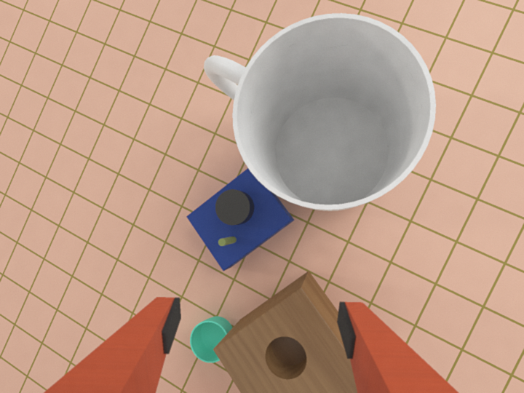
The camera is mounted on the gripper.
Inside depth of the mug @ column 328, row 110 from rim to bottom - 0.104m
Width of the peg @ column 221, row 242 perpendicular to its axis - 0.005m
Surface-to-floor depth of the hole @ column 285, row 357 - 0.020m
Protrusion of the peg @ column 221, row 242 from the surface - 0.026m
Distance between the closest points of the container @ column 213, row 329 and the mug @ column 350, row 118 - 0.107m
